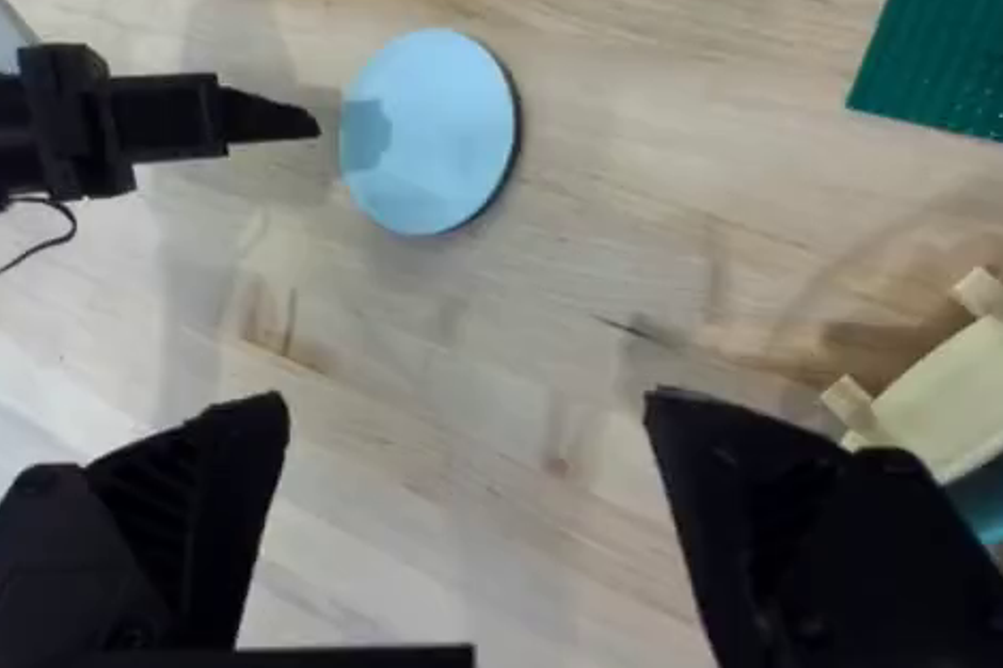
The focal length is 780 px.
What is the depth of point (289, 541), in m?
0.52
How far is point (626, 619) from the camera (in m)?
0.41
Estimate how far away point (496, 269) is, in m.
0.44
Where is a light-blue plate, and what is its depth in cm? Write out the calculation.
Pixel: (432, 118)
Opposite edges: (428, 30), (428, 235)
Size in the image = 235 - 30 = 205 px
True size ~ 11.4 cm
Distance from the camera = focal length * true size / size in the image = 780 * 11.4 / 205 = 43.4 cm
